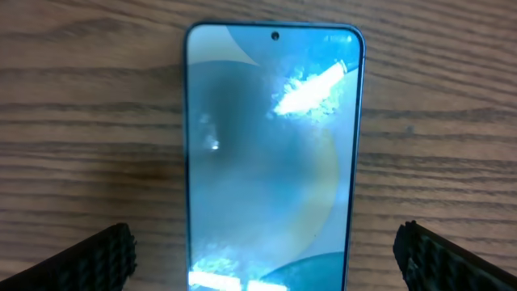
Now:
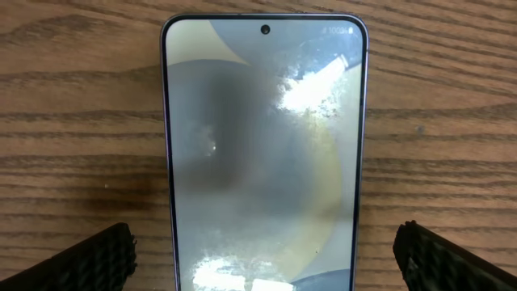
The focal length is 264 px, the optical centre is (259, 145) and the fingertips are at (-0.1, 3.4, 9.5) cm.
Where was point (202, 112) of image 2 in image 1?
[216, 106]
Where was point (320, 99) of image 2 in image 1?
[321, 98]
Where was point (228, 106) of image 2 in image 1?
[239, 102]
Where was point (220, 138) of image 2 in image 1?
[231, 130]
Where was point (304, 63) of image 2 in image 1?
[308, 66]
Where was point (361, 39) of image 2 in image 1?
[358, 47]
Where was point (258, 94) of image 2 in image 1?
[266, 93]
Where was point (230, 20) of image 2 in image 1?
[245, 27]
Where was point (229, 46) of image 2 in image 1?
[243, 49]
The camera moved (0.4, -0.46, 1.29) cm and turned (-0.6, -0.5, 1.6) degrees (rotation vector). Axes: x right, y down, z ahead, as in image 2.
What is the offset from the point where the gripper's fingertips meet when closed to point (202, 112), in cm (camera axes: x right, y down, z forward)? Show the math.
In image 1: (216, 106)
Lens distortion: small
With the camera's turn undone = (216, 106) rotated by (0.6, 0.5, -1.6) degrees = (217, 104)
Parallax in x = 217 - 202 = 15 px
Pixels from centre = 217 - 259 = -42 px
Depth = (focal length * move right - pixels from centre * move ahead) / parallax = (264 * 0.4 - (-42) * 1.29) / 15 = (105.6 - (-54.18)) / 15 = 159.78 / 15 = 10.7 cm
Right of the camera = (x - centre x) * depth / focal length = (202 - 259) * 10.7 / 264 = -2.3 cm
Down from the camera = (y - centre y) * depth / focal length = (112 - 145) * 10.7 / 264 = -1.3 cm
Offset = (right, down, depth) - fingertips = (-2.3, -1.3, 10.7) - (-0.1, 3.4, 9.5) = (-2.2, -4.7, 1.2) cm
Between the fingers? no
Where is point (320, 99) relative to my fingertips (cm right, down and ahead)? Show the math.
In image 1: (321, 98)
Lens distortion: small
With the camera's turn undone = (321, 98) rotated by (0.6, 0.5, -1.6) degrees = (322, 93)
Parallax in y = 93 - 99 = -6 px, too small to triangulate
Estimated depth ≈ 9.8 cm
Right of the camera = (x - centre x) * depth / focal length = (320 - 259) * 9.8 / 264 = 2.3 cm
Down from the camera = (y - centre y) * depth / focal length = (99 - 145) * 9.8 / 264 = -1.7 cm
Offset = (right, down, depth) - fingertips = (2.3, -1.7, 9.8) - (-0.1, 3.4, 9.5) = (2.4, -5.1, 0.3) cm
Between the fingers? no
